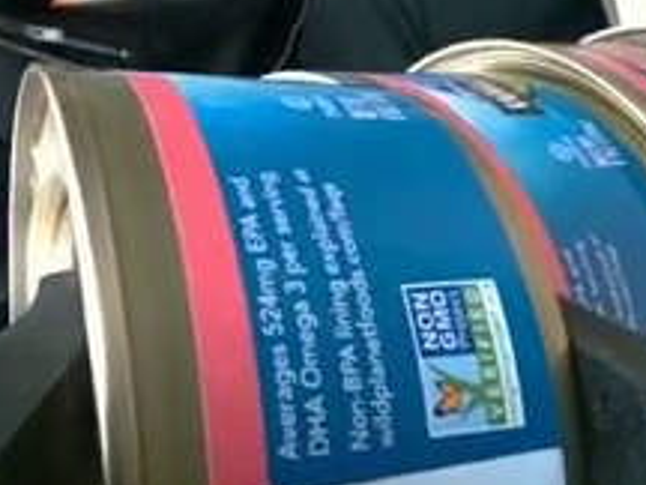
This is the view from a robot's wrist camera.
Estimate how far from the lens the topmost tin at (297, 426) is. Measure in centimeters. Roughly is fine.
8 cm.
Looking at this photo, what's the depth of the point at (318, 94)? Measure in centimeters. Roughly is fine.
11 cm.
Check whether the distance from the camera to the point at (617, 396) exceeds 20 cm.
Nope.
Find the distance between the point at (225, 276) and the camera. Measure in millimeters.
84 mm.
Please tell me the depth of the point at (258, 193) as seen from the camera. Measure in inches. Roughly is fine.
3 in.
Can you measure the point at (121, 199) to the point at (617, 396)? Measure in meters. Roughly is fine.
0.05 m.
